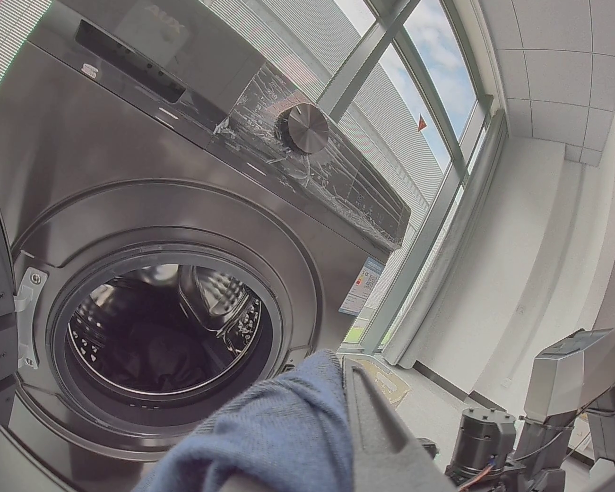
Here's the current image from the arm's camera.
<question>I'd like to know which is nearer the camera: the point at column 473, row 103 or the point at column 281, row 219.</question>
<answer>point at column 281, row 219</answer>
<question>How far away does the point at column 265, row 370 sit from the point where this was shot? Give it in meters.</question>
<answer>0.38</answer>
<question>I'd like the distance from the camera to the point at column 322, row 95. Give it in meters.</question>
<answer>1.06</answer>
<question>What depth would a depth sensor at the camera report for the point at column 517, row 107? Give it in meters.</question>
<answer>1.71</answer>
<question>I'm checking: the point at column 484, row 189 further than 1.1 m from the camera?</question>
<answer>Yes.</answer>
